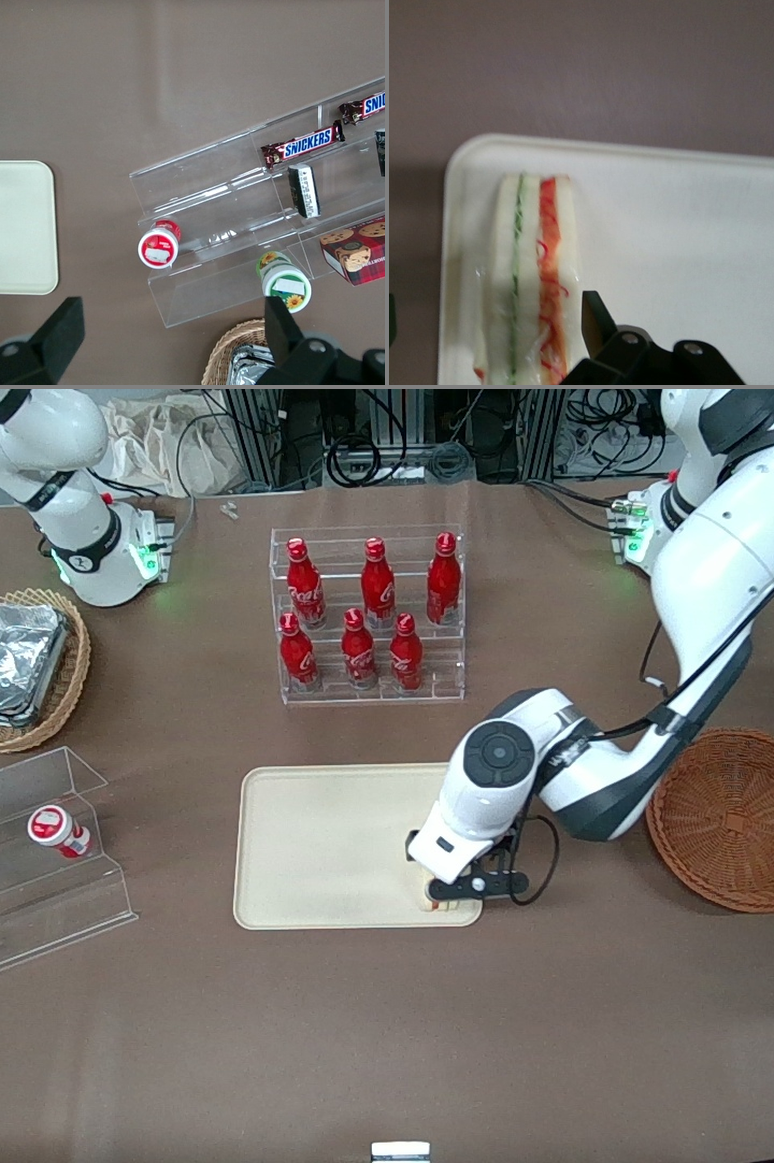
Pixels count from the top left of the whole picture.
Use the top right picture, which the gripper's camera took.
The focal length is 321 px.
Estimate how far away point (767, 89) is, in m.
0.25
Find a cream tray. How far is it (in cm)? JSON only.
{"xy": [680, 236], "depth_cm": 25.4}
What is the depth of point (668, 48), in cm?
23.9
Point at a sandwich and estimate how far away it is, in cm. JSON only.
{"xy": [531, 262], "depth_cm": 18.1}
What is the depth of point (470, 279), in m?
0.24
